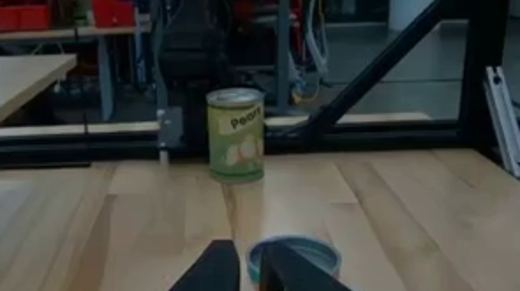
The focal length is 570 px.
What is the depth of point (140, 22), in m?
2.901
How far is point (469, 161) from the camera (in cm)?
71.8
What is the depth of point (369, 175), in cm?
68.5
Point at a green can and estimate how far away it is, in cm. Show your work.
Pixel: (235, 106)
Edge pixels: (235, 89), (235, 182)
Apparent size = 182 - 89 = 93 px
True size ~ 10.9 cm
Depth = focal length * true size / apparent size = 570 * 10.9 / 93 = 66.8 cm
